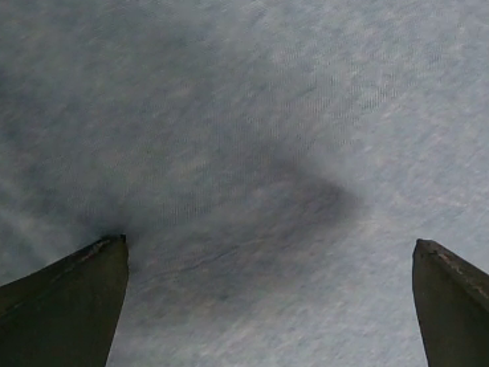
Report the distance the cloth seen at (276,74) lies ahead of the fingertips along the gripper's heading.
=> 29 mm.
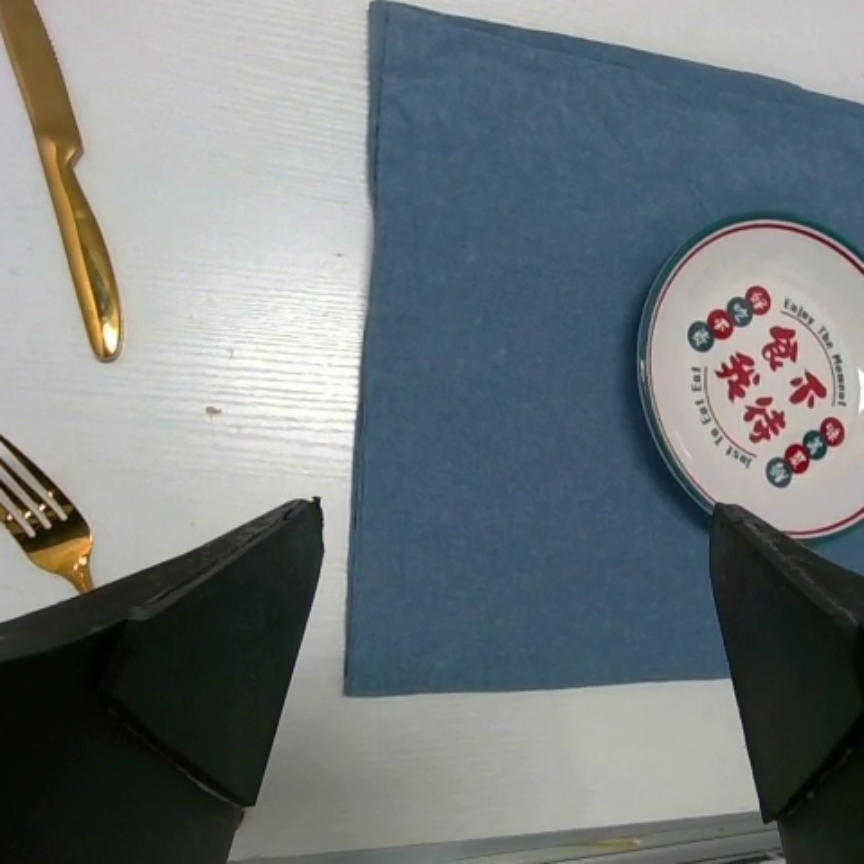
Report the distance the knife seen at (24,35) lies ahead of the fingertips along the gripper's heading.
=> 274 mm.
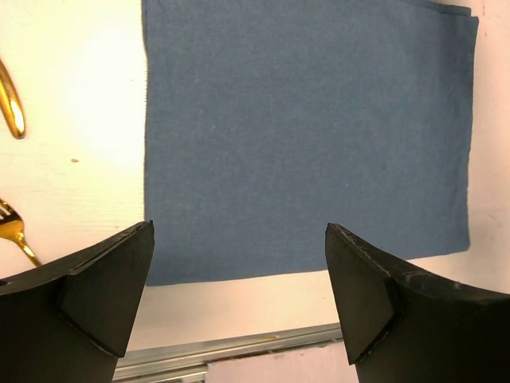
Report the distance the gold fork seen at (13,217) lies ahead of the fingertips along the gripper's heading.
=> 89 mm.
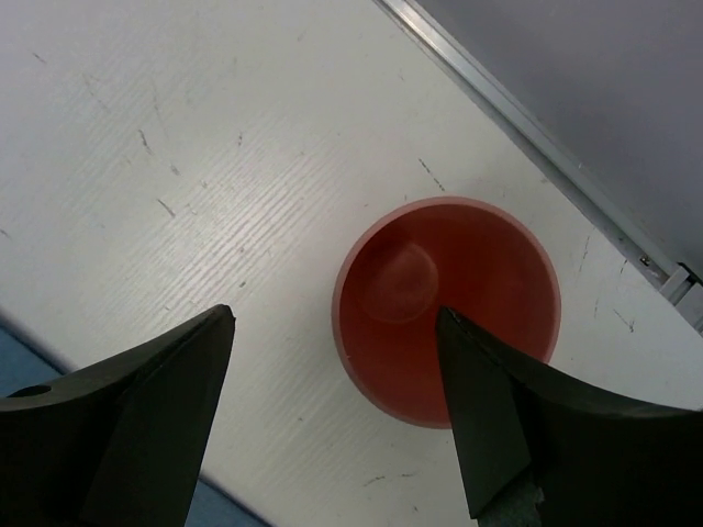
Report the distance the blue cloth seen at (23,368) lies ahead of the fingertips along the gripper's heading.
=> 39 mm.
